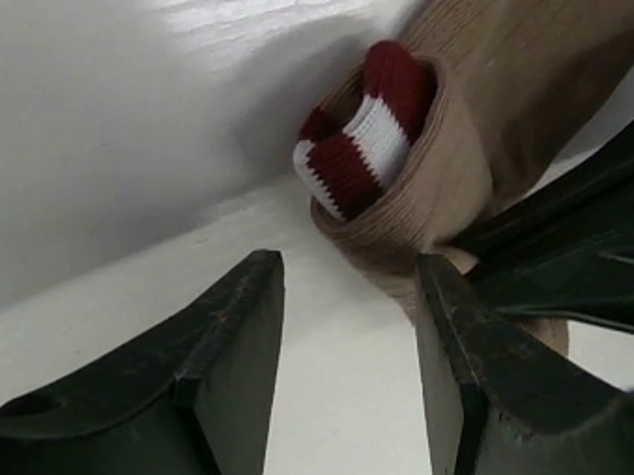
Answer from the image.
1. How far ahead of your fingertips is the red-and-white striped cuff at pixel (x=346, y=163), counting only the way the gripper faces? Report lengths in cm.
1.5
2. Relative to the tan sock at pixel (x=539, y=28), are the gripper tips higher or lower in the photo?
lower
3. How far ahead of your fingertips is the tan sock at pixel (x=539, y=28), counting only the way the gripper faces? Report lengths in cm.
6.3
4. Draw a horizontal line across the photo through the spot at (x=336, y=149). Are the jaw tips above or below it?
below
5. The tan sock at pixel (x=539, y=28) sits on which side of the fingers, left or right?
right
